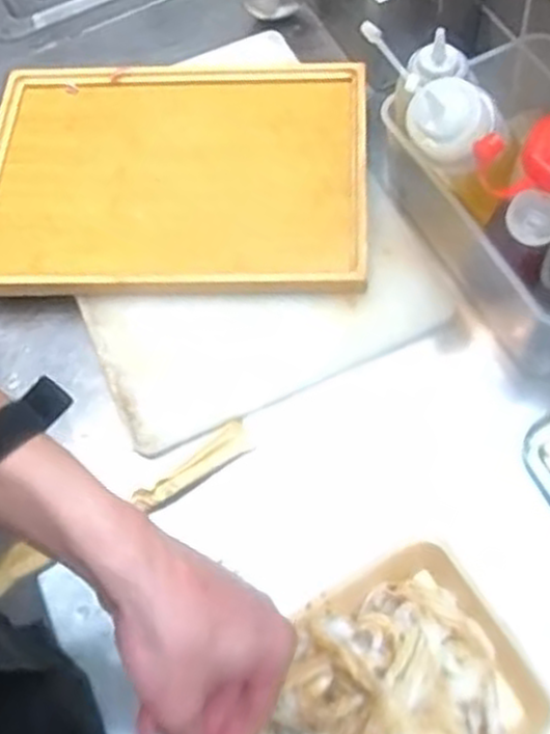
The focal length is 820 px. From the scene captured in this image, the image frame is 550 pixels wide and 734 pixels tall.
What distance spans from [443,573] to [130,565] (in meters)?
0.305

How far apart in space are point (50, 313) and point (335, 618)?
37.8 centimetres

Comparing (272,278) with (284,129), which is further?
(284,129)

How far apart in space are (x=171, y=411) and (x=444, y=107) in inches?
13.18

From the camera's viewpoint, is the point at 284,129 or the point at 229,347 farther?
the point at 284,129

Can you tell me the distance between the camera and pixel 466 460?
77.9cm

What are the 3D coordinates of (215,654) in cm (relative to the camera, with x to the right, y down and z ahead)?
(-2.9, 14.2, 42.2)

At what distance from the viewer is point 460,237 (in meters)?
0.758

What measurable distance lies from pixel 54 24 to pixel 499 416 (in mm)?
704

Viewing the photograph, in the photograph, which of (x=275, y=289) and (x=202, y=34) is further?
(x=202, y=34)

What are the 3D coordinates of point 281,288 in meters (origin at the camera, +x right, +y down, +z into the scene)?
(0.006, -0.071, 0.736)

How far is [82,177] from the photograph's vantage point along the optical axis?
0.825 meters

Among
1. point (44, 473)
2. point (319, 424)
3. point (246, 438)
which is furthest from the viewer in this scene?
point (319, 424)

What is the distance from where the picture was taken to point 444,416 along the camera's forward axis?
78.8 centimetres

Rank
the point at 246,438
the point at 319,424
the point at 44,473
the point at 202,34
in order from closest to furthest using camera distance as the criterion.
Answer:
the point at 44,473
the point at 246,438
the point at 319,424
the point at 202,34

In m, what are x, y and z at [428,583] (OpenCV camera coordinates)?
(0.116, 0.162, 0.627)

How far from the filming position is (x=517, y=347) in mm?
729

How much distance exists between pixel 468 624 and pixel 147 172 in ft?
1.676

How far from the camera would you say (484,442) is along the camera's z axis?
778 millimetres

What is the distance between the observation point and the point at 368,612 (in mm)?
621

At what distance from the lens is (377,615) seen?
0.613 meters

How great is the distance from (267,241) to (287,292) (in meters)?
0.056

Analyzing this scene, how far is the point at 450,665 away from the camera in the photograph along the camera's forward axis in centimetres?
59.4
